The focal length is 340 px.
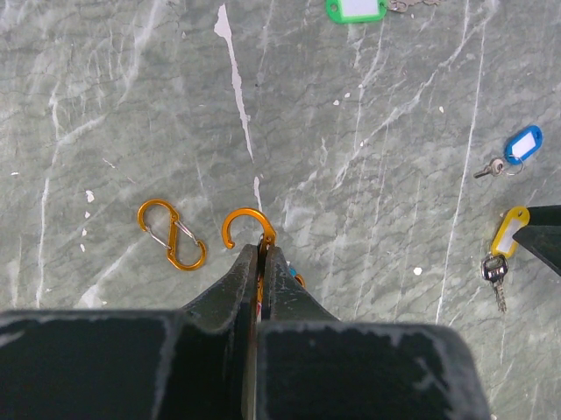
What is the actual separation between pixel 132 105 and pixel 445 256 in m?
0.257

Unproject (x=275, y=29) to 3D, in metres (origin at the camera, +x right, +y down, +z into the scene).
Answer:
(-0.003, -0.124, 0.232)

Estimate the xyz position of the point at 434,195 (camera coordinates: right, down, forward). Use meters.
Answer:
(0.124, -0.013, 0.274)

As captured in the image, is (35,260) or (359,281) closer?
(35,260)

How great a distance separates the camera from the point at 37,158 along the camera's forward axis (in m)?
0.193

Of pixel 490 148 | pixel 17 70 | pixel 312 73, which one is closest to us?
pixel 17 70

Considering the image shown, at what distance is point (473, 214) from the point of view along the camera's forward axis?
0.942 feet

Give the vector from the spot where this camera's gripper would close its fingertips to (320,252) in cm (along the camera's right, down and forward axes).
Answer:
(2.8, 1.0, 9.7)

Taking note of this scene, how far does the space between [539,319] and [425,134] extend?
0.208 meters

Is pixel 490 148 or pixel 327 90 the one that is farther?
pixel 490 148

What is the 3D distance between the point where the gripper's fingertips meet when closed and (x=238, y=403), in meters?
0.080

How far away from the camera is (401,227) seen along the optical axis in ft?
0.873

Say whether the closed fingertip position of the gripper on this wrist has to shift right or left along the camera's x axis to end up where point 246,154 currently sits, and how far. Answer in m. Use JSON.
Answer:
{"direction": "left", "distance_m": 0.023}

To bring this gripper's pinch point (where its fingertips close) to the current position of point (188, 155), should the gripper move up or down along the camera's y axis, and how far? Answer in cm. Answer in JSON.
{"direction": "up", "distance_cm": 5.5}

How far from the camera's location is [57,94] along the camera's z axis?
19.5 centimetres

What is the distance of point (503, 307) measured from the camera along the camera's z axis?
0.300 m

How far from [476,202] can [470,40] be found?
0.134 m

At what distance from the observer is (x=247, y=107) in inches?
8.96

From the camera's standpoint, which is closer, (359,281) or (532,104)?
(359,281)

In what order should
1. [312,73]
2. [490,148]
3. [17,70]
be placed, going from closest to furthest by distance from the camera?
[17,70] < [312,73] < [490,148]

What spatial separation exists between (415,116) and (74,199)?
0.244 m

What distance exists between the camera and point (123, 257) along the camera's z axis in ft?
0.681

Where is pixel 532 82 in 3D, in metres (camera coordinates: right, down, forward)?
(0.225, -0.116, 0.303)

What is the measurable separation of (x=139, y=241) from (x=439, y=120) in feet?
0.792

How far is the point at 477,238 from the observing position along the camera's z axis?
0.289 m

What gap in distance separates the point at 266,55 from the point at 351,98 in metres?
0.068

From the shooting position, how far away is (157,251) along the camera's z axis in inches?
8.40
